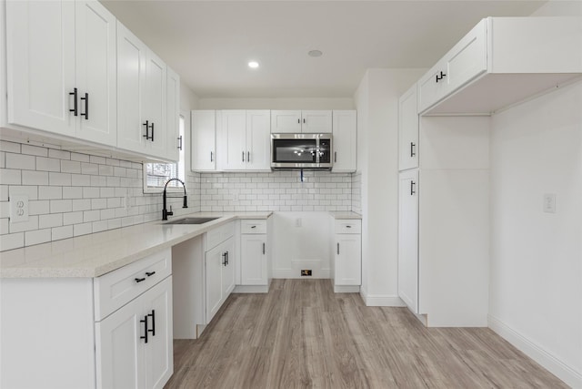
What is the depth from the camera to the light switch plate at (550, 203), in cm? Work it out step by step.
Edges: (549, 193), (549, 213)
Physical size across the view: about 13.3 cm
Size in the image = 213 - 193 = 20 px
Focal length: about 290 px
Depth = focal length * physical size / size in the image = 290 * 13.3 / 20 = 192.8 cm
